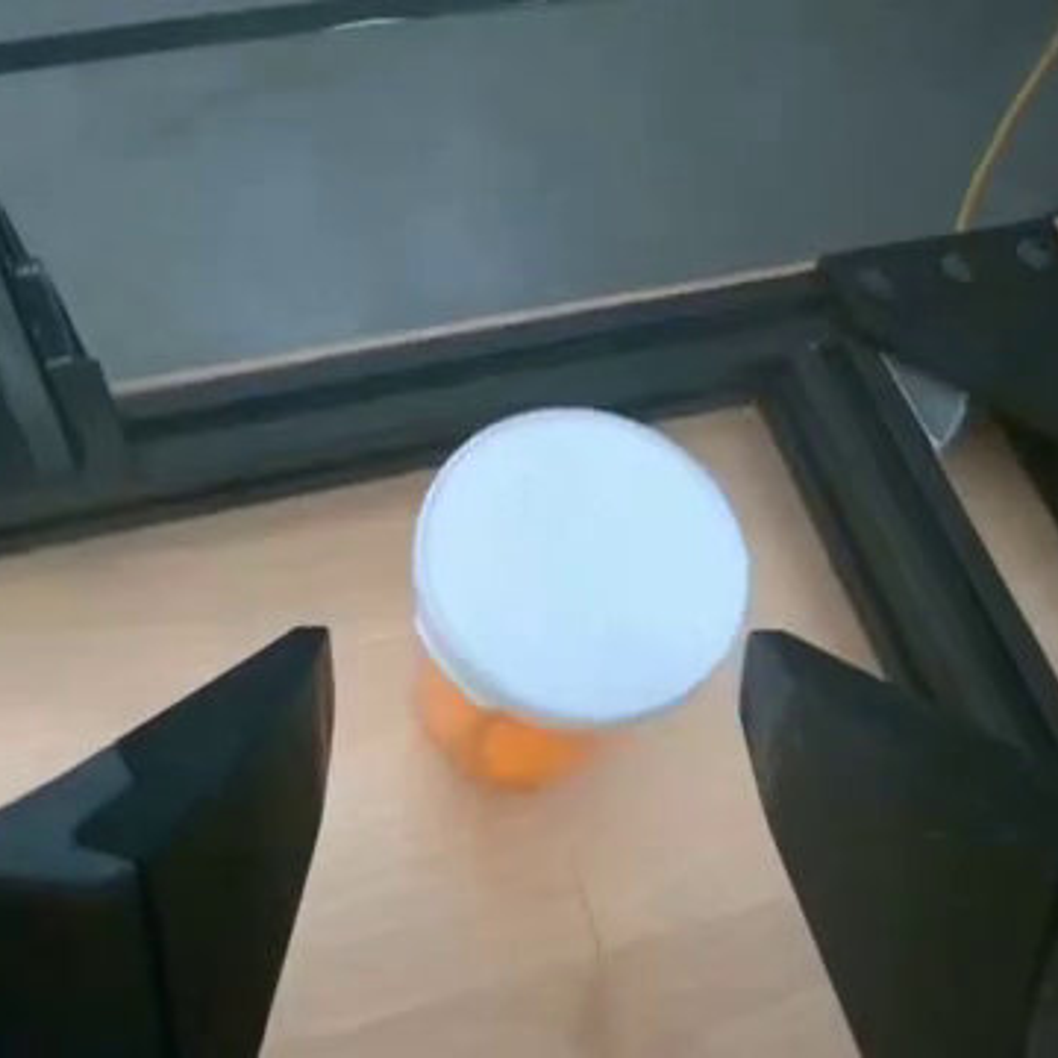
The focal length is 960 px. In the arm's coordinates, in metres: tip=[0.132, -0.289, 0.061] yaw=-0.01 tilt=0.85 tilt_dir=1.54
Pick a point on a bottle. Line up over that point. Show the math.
Bottle: pixel (577, 574)
Spot straight below the gripper: (528, 723)
Gap right in the image ≈ 0.007 m
Gap up in the image ≈ 0.021 m
Image right, in the arm's axes = (cos(yaw), sin(yaw)) = (cos(-0.01), sin(-0.01)) = (1.000, -0.010)
Image up, in the arm's axes = (-sin(yaw), cos(yaw)) = (0.010, 1.000)
Move = gap right × image right + gap up × image up = 0.007 × (1.000, -0.010) + 0.021 × (0.010, 1.000) = (0.007, 0.021) m
Target = tip + move = (0.132, -0.289) + (0.007, 0.021) = (0.139, -0.268) m
Distance to move = √(0.007² + 0.021²) = 0.022 m
Lined up before the move (within 0.02 m)? 0.022 ≥ 0.02, so no
